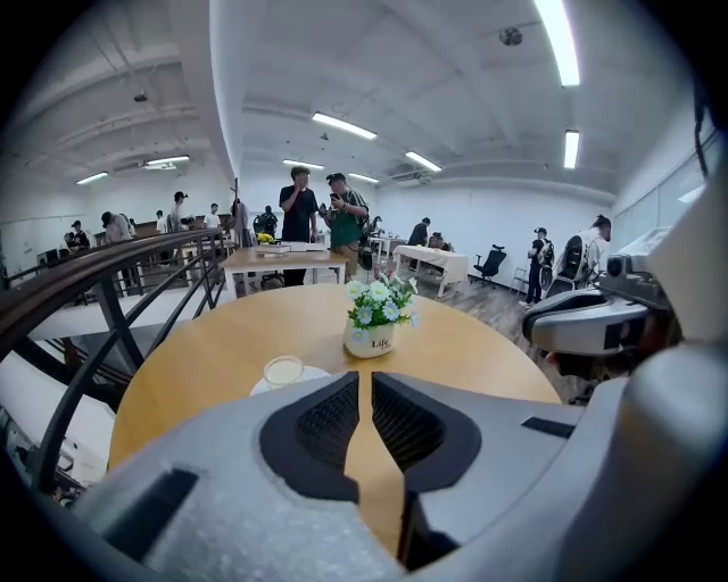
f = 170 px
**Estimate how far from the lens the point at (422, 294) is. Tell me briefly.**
About 3.02 meters.

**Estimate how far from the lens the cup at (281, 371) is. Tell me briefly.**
About 0.21 meters.

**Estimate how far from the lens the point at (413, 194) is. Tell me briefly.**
About 5.68 meters.

